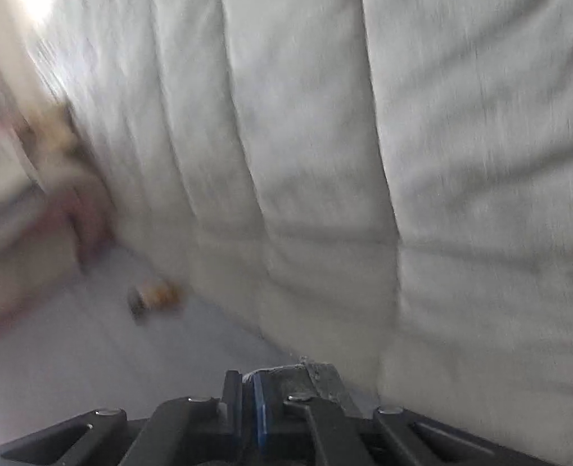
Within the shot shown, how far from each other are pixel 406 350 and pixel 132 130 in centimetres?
45.4

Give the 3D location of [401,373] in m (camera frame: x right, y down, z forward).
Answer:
(0.073, 0.085, 0.243)

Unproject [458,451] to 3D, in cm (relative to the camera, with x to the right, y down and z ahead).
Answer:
(3.5, 4.2, 7.0)

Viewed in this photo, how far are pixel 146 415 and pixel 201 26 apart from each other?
340mm

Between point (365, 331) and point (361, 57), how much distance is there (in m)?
0.170

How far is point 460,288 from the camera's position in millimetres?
201

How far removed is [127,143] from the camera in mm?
559

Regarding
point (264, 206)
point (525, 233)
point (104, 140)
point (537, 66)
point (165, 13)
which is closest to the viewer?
point (537, 66)

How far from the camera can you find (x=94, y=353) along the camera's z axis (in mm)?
449

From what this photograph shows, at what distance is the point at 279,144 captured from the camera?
285 mm

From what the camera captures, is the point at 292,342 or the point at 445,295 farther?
the point at 292,342

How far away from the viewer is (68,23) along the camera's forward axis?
706 millimetres

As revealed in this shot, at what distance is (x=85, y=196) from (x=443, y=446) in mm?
770

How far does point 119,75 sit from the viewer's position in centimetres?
51.4

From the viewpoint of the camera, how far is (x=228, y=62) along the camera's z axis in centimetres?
30.4

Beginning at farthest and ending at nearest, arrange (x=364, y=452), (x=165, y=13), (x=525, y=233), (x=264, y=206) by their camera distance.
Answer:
1. (x=165, y=13)
2. (x=264, y=206)
3. (x=525, y=233)
4. (x=364, y=452)

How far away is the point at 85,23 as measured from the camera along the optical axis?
23.71 inches

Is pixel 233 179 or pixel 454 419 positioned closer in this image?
pixel 454 419

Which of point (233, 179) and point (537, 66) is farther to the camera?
point (233, 179)

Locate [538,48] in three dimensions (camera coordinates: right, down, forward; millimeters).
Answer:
(98, -73, 129)

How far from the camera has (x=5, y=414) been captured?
38.5 centimetres

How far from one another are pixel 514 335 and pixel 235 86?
0.826ft

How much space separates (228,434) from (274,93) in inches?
9.13
